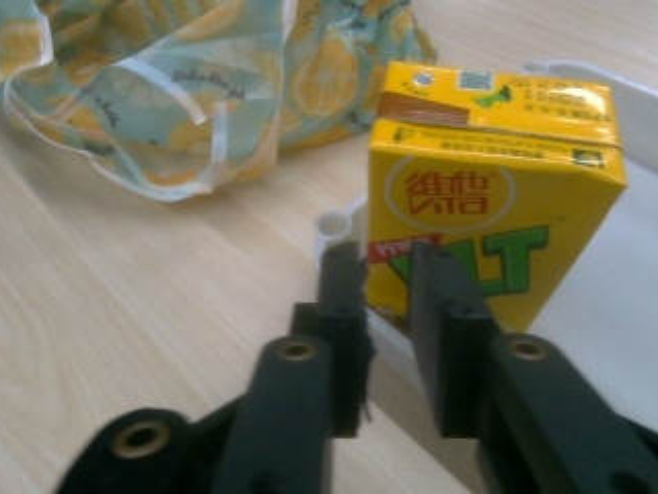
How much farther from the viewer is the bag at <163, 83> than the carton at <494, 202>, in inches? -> 4.4
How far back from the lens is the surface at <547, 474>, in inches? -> 2.0
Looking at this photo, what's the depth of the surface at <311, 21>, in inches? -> 9.9
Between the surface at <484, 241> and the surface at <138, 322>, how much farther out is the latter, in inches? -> 3.2
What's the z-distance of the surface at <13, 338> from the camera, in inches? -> 8.3
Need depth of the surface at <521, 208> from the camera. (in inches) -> 4.6
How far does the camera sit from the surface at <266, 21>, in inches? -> 9.4
